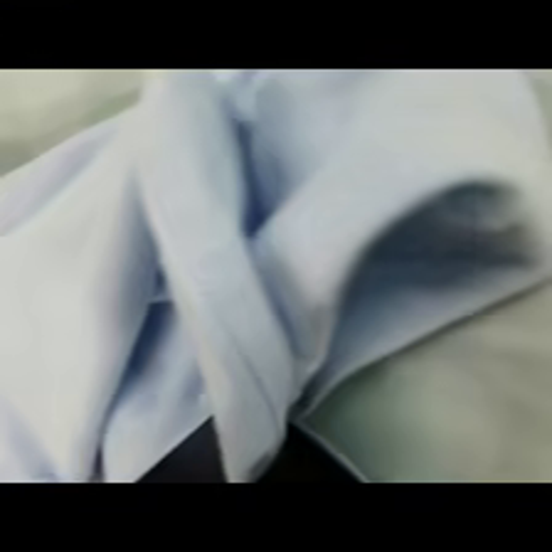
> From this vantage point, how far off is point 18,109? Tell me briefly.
Point 18,109 sits about 22.7 centimeters away.
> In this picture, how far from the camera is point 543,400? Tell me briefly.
It's 13.7 centimeters away.
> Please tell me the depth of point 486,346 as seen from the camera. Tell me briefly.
It's 14.5 centimeters away.
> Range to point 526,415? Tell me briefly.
Maybe 14.1 centimeters.
